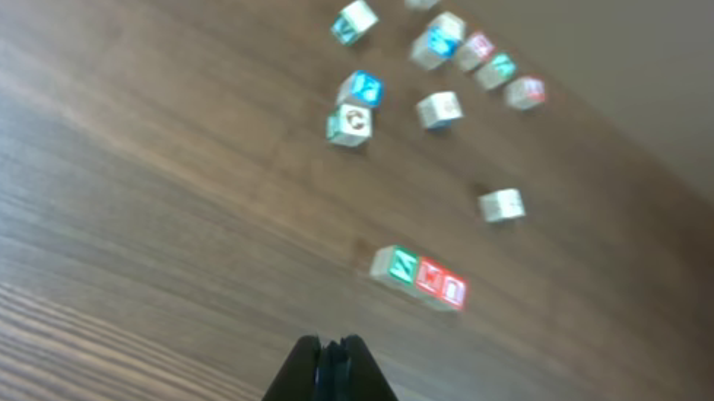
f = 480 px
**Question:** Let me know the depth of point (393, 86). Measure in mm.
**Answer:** ~525 millimetres.

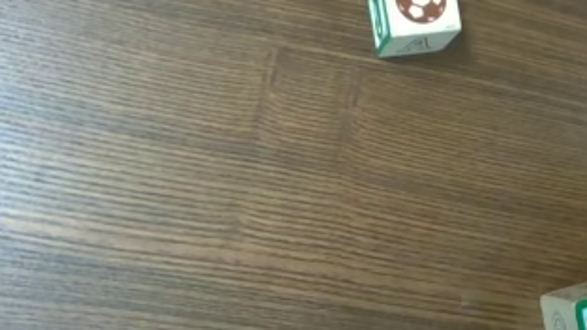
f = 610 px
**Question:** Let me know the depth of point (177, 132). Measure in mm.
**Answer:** ~261 millimetres.

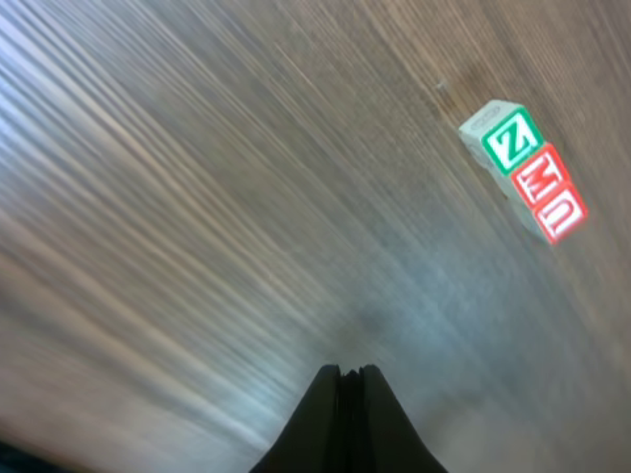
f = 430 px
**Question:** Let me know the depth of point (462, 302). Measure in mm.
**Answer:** ~299 millimetres.

